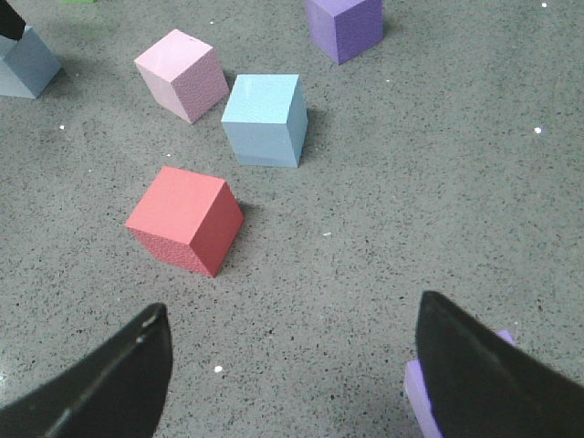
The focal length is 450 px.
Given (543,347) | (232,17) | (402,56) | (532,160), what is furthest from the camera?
(232,17)

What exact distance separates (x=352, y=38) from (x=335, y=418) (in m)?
0.369

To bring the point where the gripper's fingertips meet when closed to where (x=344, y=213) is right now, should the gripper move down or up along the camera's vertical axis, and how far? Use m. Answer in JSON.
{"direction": "up", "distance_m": 0.028}

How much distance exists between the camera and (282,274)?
372 millimetres

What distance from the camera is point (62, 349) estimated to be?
1.213ft

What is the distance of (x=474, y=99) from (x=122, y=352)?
432 mm

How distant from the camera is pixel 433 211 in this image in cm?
38.0

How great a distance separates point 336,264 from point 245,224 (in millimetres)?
92

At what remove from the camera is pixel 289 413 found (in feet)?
1.028

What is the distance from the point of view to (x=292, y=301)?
357 mm

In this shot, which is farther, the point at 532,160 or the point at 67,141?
the point at 67,141

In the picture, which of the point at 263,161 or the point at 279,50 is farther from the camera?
the point at 279,50

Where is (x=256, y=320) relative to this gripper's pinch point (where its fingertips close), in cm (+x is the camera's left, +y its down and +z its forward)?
(2.8, 5.6, 23.7)

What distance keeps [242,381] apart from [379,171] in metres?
0.215

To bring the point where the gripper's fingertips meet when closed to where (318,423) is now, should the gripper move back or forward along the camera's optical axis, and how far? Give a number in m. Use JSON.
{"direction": "forward", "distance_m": 0.190}

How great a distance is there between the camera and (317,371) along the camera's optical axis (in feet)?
1.067

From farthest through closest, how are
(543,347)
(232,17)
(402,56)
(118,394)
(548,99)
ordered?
1. (232,17)
2. (402,56)
3. (548,99)
4. (543,347)
5. (118,394)

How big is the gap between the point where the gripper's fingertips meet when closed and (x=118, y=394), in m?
0.047

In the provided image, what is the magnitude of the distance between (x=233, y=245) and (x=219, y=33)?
31.0 centimetres

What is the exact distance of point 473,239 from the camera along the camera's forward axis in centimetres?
36.0

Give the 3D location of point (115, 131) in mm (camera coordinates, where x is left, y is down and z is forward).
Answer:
(193, -85, 502)

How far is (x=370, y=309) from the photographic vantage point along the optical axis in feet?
1.127

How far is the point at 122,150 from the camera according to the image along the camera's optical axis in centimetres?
48.3

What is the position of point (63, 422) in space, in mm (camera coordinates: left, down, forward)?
(33, 31, 67)

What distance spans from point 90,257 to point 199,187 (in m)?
0.138

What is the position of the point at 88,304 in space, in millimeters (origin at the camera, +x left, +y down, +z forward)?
(171, 82, 388)

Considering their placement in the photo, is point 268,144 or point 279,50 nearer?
point 268,144
